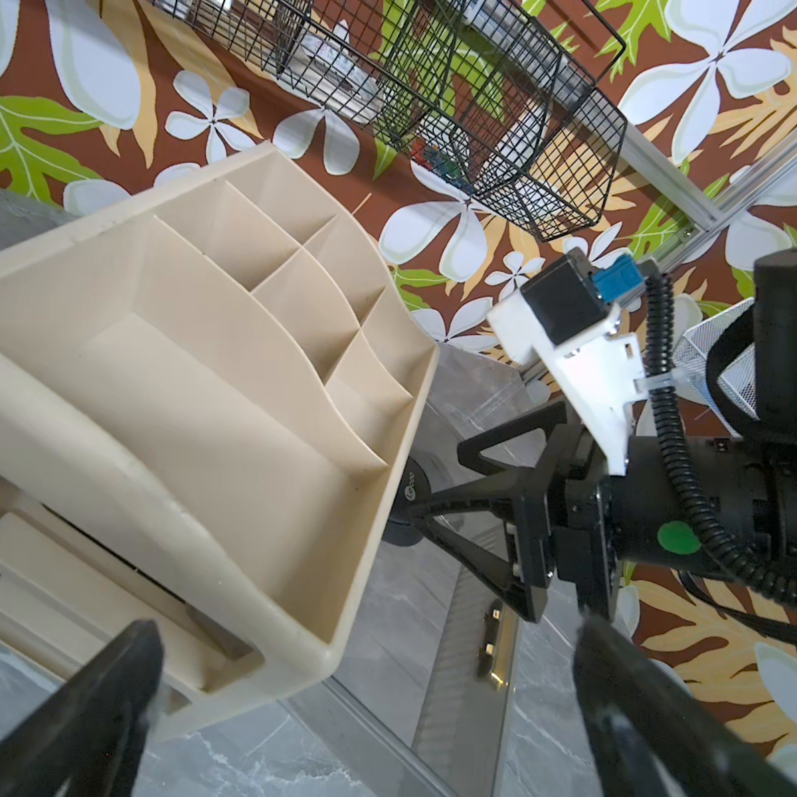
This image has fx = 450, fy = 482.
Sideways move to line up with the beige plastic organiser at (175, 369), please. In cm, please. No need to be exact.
Left by 9 centimetres.

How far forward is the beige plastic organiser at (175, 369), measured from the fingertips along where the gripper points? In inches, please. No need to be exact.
5 inches.

